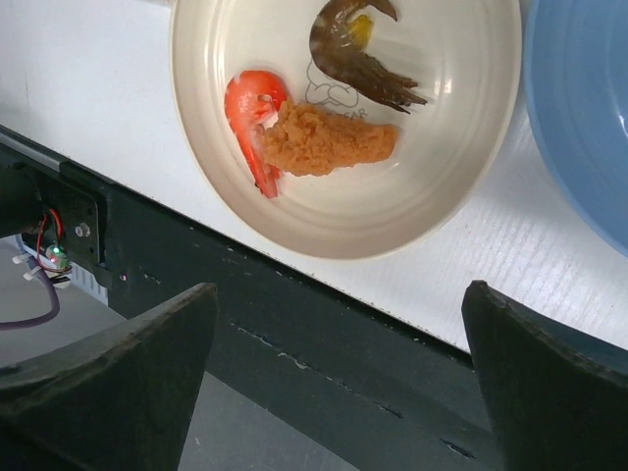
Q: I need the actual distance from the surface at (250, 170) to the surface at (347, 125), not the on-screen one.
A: 3 in
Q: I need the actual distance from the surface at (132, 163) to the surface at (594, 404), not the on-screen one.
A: 14 in
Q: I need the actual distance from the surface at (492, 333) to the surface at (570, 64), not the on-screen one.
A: 5 in
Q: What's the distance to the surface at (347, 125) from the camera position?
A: 9 in
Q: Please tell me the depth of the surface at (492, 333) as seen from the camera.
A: 5 in
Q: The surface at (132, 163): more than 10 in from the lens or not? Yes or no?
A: yes
